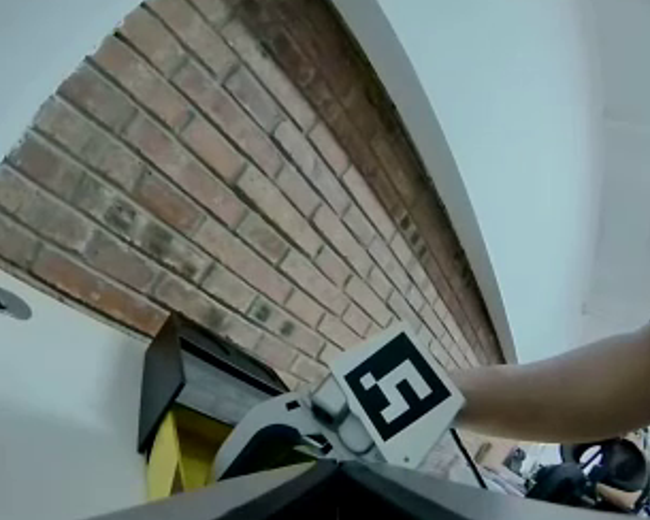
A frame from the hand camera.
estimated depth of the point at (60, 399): 22.2 cm
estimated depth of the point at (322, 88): 62.1 cm
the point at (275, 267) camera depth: 64.8 cm
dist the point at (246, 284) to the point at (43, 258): 34.5 cm
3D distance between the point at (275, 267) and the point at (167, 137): 31.1 cm
